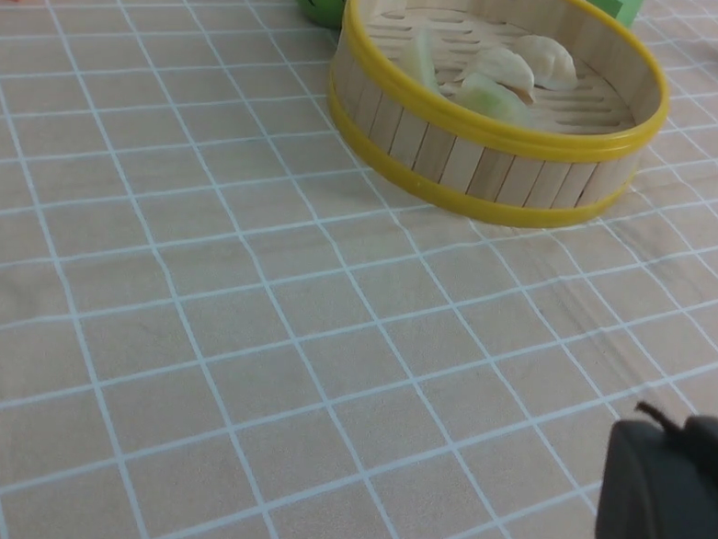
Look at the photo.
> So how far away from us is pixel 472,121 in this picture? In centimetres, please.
48.0 centimetres.
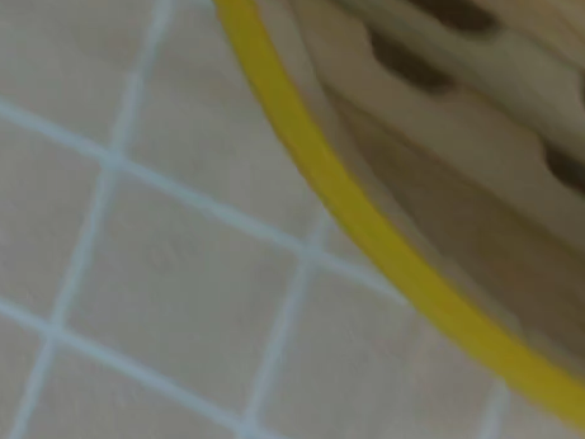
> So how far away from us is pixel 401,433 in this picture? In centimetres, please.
25.2 centimetres.
